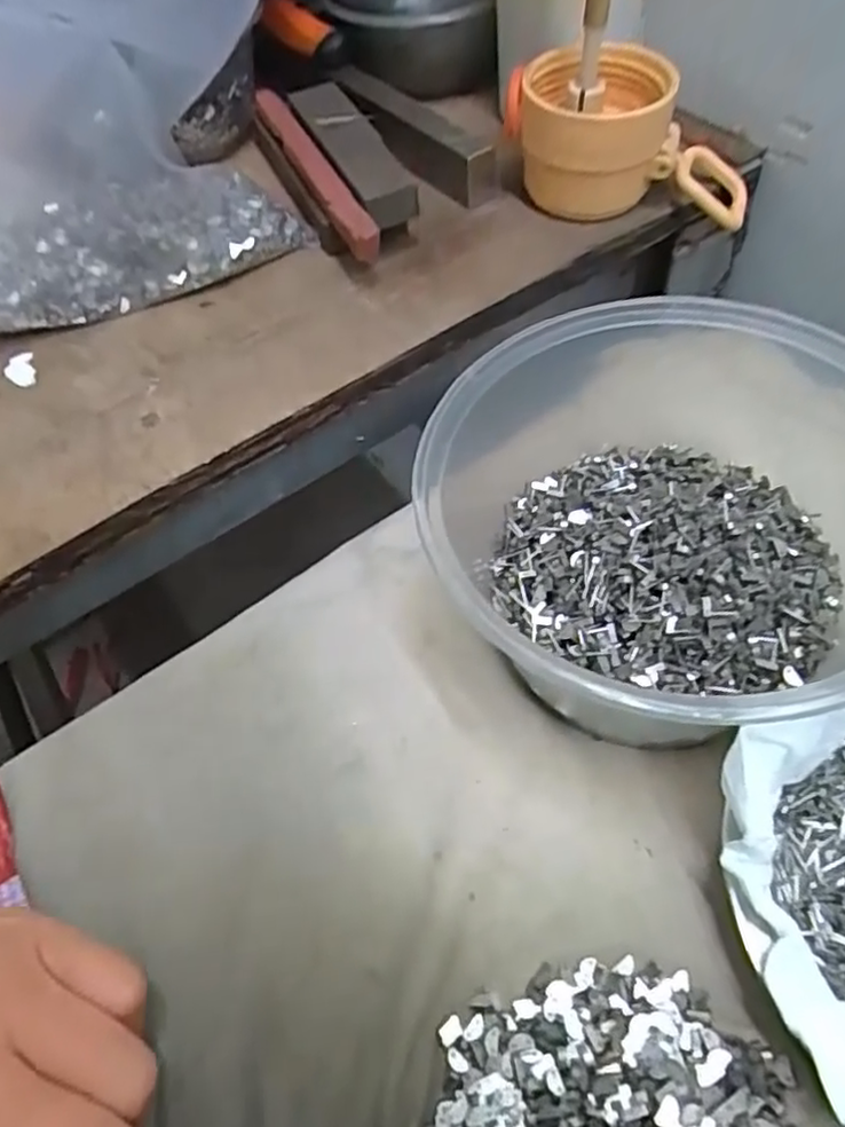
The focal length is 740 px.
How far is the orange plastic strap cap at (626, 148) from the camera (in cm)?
32.5
